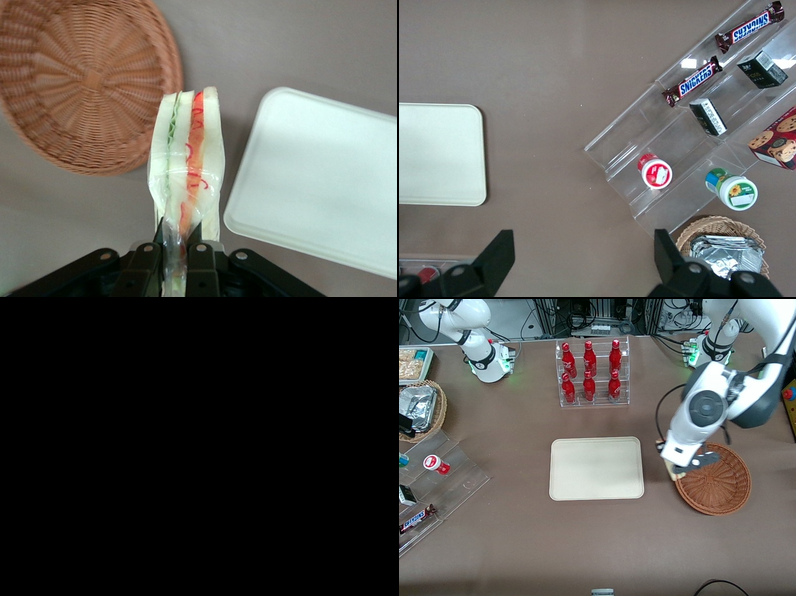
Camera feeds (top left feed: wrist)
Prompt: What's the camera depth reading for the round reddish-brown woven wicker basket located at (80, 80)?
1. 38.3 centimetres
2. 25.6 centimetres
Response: 1

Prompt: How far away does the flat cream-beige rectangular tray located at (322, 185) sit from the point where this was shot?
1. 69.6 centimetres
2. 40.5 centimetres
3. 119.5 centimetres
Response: 2

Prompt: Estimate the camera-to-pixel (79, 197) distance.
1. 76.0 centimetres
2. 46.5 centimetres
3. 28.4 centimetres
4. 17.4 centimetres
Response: 2

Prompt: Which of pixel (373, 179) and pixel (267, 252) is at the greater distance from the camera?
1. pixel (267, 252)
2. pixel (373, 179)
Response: 1

